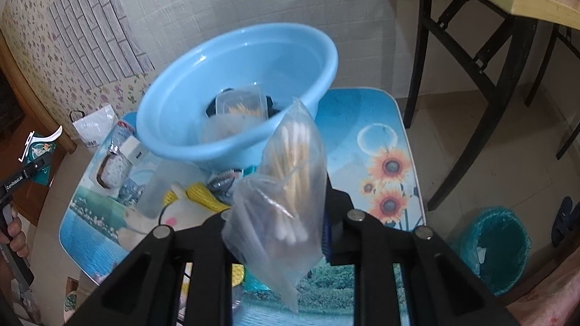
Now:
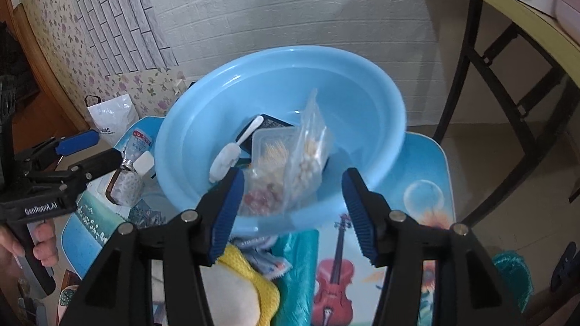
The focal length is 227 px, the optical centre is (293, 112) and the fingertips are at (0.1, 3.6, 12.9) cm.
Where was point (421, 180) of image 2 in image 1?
[373, 124]
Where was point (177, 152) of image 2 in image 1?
[155, 120]
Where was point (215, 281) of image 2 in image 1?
[184, 212]
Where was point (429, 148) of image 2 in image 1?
[380, 98]
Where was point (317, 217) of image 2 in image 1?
[263, 131]
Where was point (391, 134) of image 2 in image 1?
[324, 72]
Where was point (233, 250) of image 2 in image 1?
[202, 188]
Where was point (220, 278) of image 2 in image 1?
[187, 210]
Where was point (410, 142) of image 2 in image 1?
[362, 95]
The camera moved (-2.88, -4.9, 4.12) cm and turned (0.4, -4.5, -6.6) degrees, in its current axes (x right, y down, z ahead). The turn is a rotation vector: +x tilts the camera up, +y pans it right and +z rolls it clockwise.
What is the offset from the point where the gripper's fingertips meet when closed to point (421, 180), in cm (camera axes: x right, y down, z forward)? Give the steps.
Same point in image 1: (373, 124)
Lens distortion: too large to triangulate
Depth ≈ 22.5 cm
Right of the camera ≈ 14.8 cm
Down from the camera ≈ 7.8 cm
From the fingertips = (right, down, depth) − fingertips = (14.8, 7.8, 22.5) − (0.1, 3.6, 12.9) = (14.7, 4.2, 9.6) cm
Between the fingers? no
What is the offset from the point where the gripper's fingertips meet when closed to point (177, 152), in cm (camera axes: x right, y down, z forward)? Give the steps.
Same point in image 1: (155, 120)
Lens distortion: too large to triangulate
Depth ≈ 21.7 cm
Right of the camera ≈ -12.3 cm
Down from the camera ≈ 4.2 cm
From the fingertips = (right, down, depth) − fingertips = (-12.3, 4.2, 21.7) − (0.1, 3.6, 12.9) = (-12.4, 0.6, 8.8) cm
Between the fingers? no
